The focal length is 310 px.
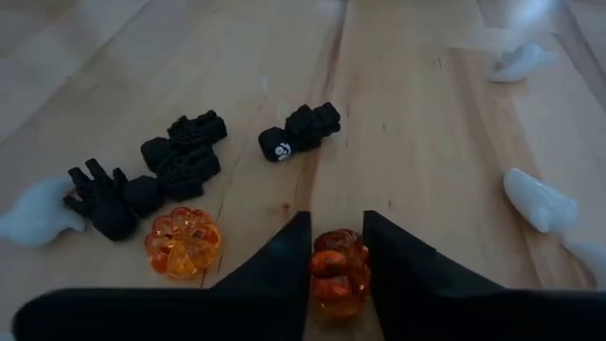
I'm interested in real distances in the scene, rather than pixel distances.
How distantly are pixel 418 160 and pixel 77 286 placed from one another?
11.9 cm

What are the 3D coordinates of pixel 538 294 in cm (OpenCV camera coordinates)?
(2.7, 1.4, 3.5)

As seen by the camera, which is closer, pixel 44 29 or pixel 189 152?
pixel 189 152

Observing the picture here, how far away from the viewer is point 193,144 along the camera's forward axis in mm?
108

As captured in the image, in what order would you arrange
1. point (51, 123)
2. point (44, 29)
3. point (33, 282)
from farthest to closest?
point (44, 29)
point (51, 123)
point (33, 282)

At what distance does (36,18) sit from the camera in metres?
0.166

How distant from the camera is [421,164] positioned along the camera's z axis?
0.117m

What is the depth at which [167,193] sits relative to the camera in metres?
0.103

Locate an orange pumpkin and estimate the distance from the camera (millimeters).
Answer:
(338, 270), 84 millimeters

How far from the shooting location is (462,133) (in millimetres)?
127

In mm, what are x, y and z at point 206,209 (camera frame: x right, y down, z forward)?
(-34, 13, 103)

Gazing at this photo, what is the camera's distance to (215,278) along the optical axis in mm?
90

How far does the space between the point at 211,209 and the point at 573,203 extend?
0.405 feet

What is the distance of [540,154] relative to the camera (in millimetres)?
122

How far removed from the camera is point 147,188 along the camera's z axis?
9.9 centimetres

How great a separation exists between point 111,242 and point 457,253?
110 millimetres

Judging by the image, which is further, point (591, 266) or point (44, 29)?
point (44, 29)

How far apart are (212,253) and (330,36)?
12.8cm
